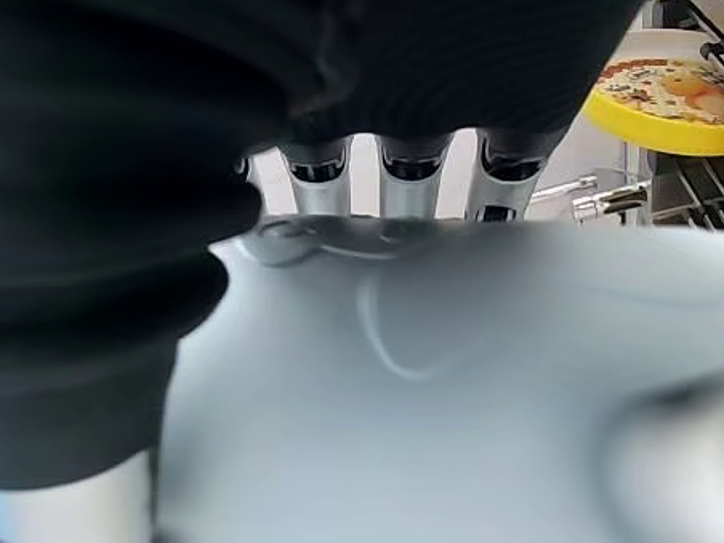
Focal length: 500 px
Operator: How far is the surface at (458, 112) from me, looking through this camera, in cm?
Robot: 8.8
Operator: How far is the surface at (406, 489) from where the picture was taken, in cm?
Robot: 8.8
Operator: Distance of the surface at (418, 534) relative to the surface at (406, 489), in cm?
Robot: 0.9
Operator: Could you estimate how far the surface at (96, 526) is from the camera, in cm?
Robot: 6.8
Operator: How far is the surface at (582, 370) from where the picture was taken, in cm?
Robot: 9.3
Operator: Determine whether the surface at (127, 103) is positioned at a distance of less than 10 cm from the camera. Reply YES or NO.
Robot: YES
